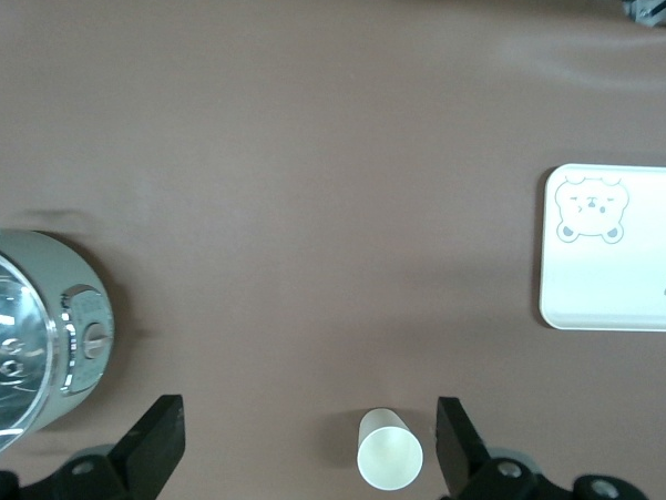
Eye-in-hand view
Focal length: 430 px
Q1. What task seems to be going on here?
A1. A gripper seems to be reaching toward a small white cup on a table, perhaps to pick it up.

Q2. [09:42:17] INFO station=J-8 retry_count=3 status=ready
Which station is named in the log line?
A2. J-8

Q3. Point x=355, y=138 from point x=354, y=166, distance? [mm] Number only.
A3. 38

Q4. Work out how far the cream bear tray at pixel x=615, y=248 is from point x=227, y=109. [mm] Number only.
A4. 554

Q5. distance from point x=315, y=496 to point x=540, y=65? [mm] Number only.
A5. 657

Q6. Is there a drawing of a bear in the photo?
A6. Yes, a bear is drawn in thin lines on the white item at the right.

Q7. Is point x=540, y=65 nearer than 990 mm to the camera or not? True or false?
A7. True.

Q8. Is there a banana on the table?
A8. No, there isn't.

